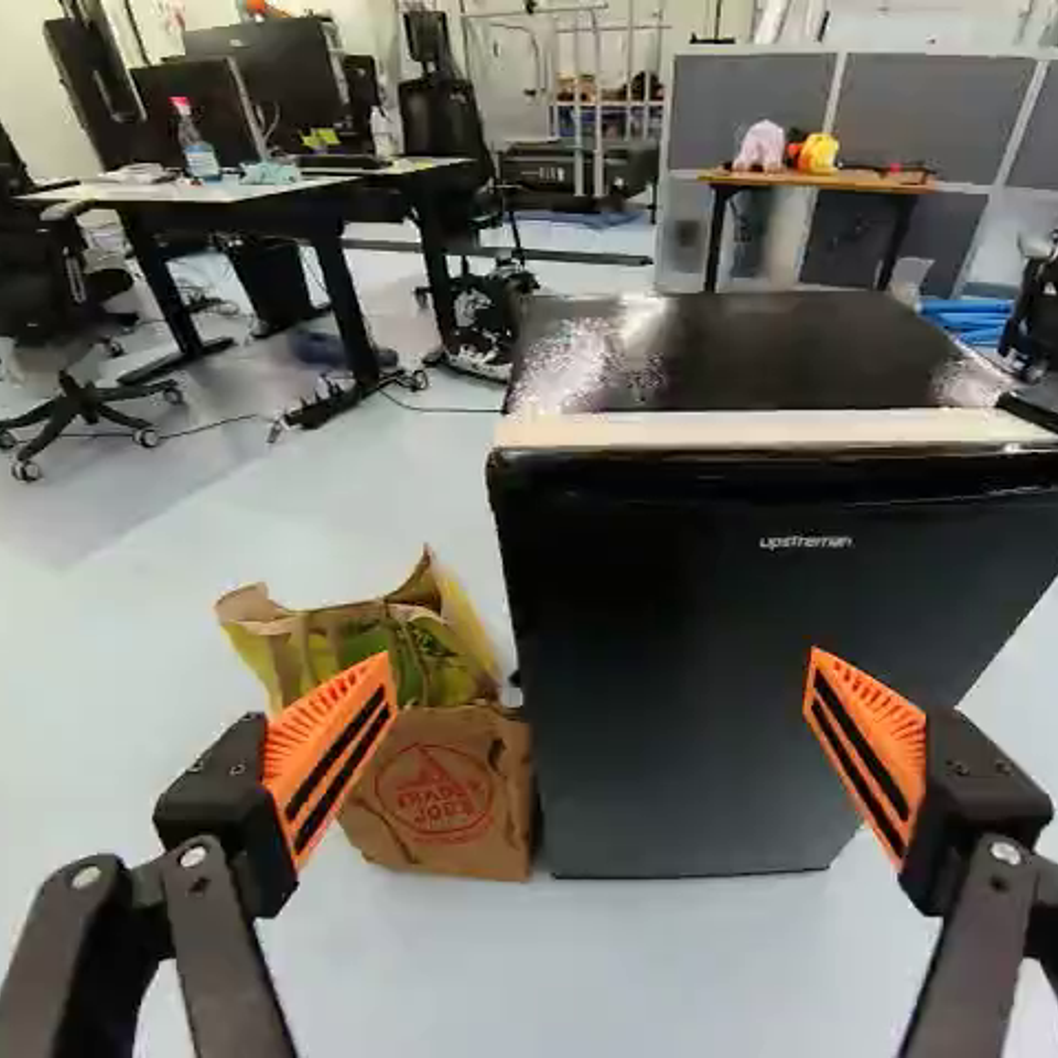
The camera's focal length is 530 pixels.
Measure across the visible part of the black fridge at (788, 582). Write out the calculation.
Real size ≈ 44.5 cm
Opposite edges: (506, 591), (1057, 575)
Size in pixels = √((1057 - 506)² + (591 - 575)²) = 551 px
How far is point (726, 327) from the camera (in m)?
0.551
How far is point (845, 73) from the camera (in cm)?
220.5
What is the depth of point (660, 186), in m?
2.814
